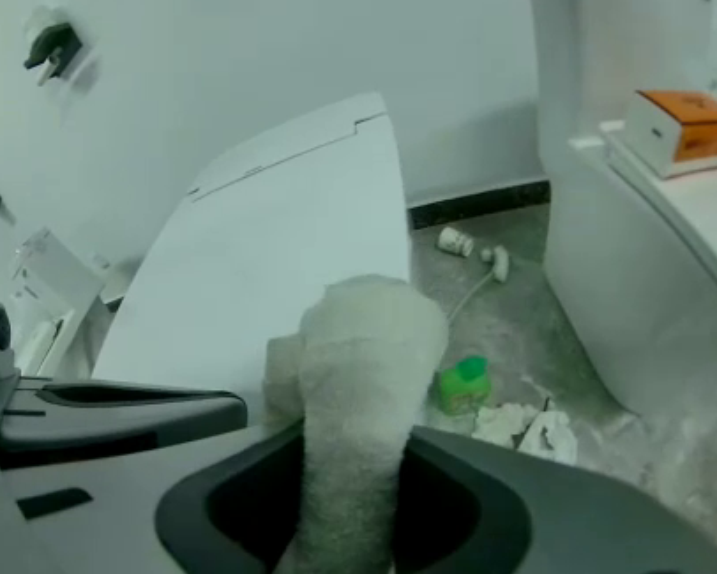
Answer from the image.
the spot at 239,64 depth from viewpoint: 52.2 cm.
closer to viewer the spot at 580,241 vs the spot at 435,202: The spot at 580,241.
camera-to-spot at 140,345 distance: 22.5 cm.
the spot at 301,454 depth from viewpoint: 7.9 cm.
